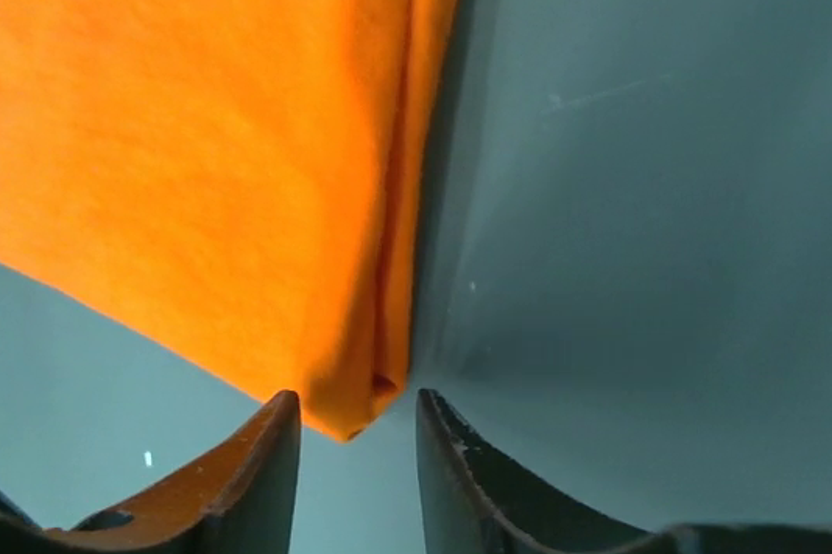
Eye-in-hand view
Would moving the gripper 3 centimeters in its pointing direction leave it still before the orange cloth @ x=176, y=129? yes
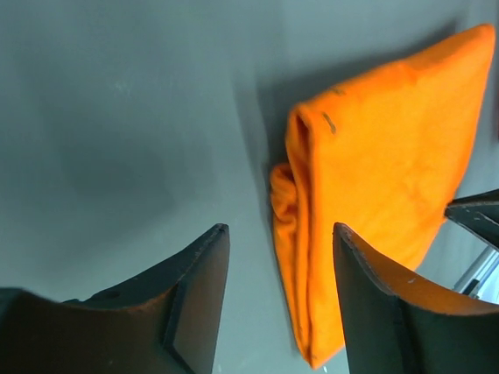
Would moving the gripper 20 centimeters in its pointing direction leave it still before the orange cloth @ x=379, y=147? no
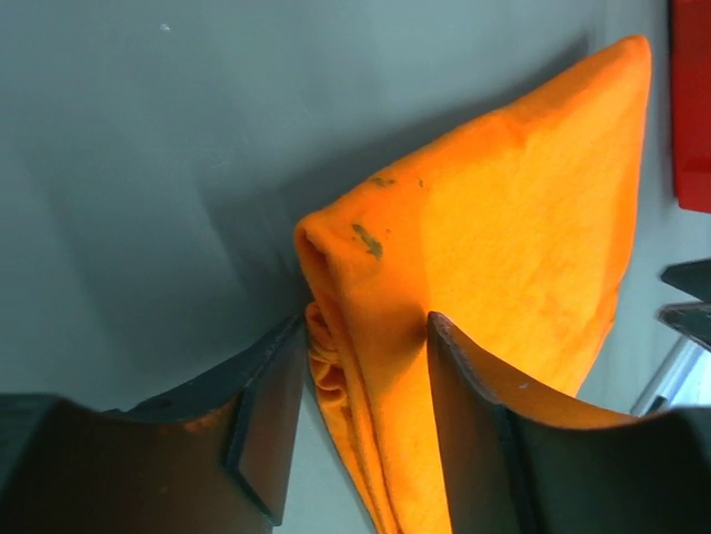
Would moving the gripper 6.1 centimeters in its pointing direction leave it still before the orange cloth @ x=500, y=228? no
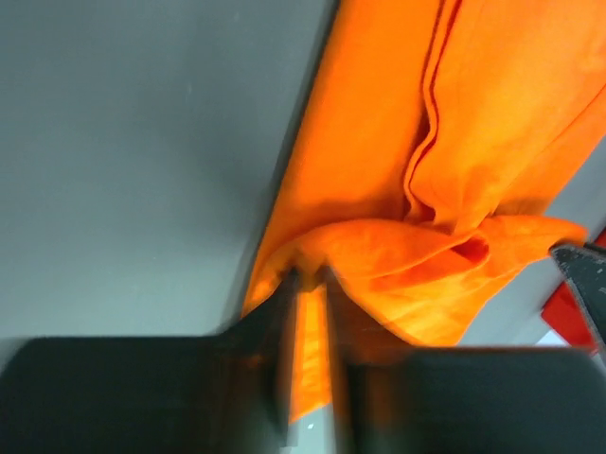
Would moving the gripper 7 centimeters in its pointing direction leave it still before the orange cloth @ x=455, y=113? no
